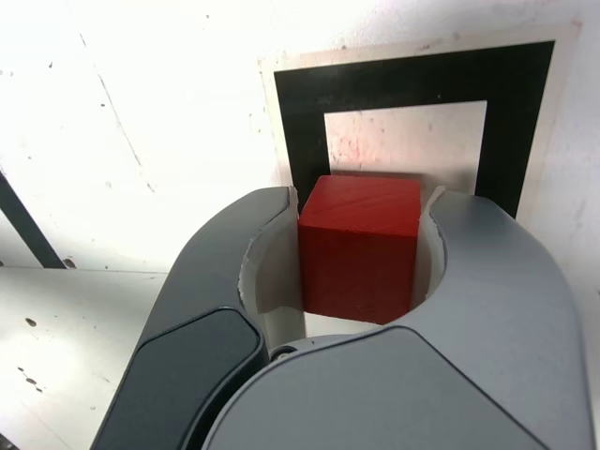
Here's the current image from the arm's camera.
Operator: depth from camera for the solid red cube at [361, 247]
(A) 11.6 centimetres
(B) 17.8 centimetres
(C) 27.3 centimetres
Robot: (A)
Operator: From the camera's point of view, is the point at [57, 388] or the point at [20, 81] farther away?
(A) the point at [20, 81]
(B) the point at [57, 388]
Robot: (B)
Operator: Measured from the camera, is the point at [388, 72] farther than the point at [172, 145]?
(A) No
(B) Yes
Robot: (A)
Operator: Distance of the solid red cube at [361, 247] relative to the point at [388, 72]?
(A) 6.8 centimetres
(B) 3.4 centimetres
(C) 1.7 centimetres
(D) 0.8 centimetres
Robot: (A)
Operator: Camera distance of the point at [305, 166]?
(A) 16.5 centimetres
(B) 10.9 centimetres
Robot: (A)
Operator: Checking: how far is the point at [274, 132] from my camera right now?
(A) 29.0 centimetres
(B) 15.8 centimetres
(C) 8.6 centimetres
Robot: (B)
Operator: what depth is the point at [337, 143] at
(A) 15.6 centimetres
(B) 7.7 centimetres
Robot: (A)
